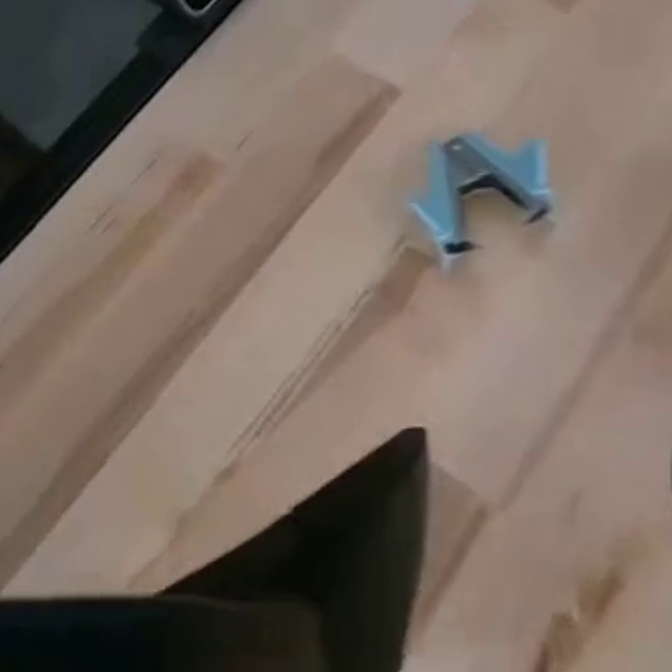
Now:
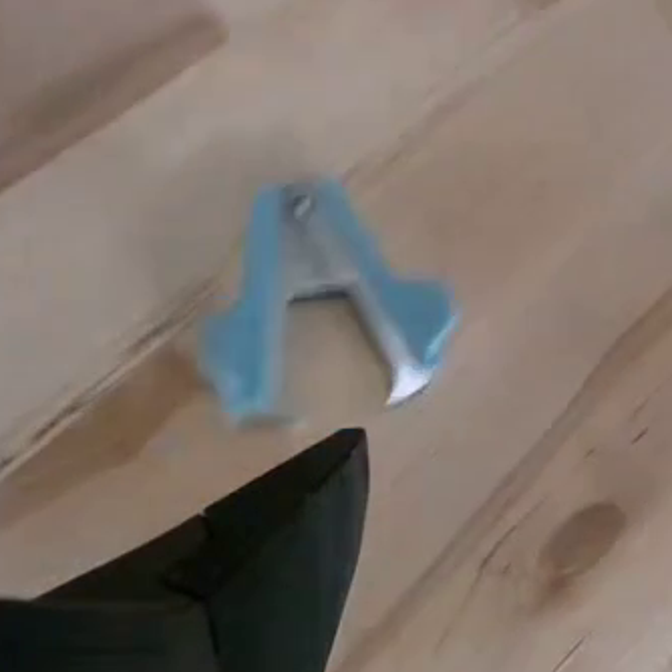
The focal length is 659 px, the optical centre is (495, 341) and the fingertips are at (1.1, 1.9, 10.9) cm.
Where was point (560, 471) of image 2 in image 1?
out of view
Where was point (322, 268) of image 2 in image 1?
[472, 169]
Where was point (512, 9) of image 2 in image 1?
[553, 10]
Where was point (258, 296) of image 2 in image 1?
[438, 189]
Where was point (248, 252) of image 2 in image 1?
[429, 173]
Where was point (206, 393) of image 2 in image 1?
[432, 265]
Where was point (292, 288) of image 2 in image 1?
[458, 183]
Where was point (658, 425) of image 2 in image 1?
out of view
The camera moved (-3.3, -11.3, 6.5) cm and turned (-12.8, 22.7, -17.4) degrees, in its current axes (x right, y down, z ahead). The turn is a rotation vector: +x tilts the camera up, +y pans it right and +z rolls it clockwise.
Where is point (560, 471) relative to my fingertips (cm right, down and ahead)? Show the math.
In image 1: out of view, so can't triangulate
Depth by eye ≈ 18.1 cm
Right of the camera = (x − centre x) × depth / focal length = (560 − 495) × 18.1 / 659 = 1.8 cm
Down from the camera = (y − centre y) × depth / focal length = (471 − 341) × 18.1 / 659 = 3.6 cm
From the fingertips = (right, down, depth) − fingertips = (1.8, 3.6, 18.1) − (1.1, 1.9, 10.9) = (0.7, 1.7, 7.2) cm
Would the fingertips close on that exact spot? no
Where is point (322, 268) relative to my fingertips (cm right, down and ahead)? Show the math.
In image 1: (472, 169)
Lens distortion: small
Corrected for the turn = (472, 169) rotated by (12.8, -22.7, 17.4) degrees = (271, -67)
Disparity in y = -67 − 268 = -335 px
Pixels from centre = -67 − 341 = -408 px
Depth = (focal length × move down − pixels from centre × move ahead) / disparity = (659 × (-11.3) − (-408) × 6.5) / (-335) = (-7446.7 − (-2652)) / (-335) = -4794.7 / (-335) = 14.3 cm
Right of the camera = (x − centre x) × depth / focal length = (322 − 495) × 14.3 / 659 = -3.8 cm
Down from the camera = (y − centre y) × depth / focal length = (268 − 341) × 14.3 / 659 = -1.6 cm
From the fingertips = (right, down, depth) − fingertips = (-3.8, -1.6, 14.3) − (1.1, 1.9, 10.9) = (-4.9, -3.5, 3.4) cm
Would the fingertips close on that exact spot? no
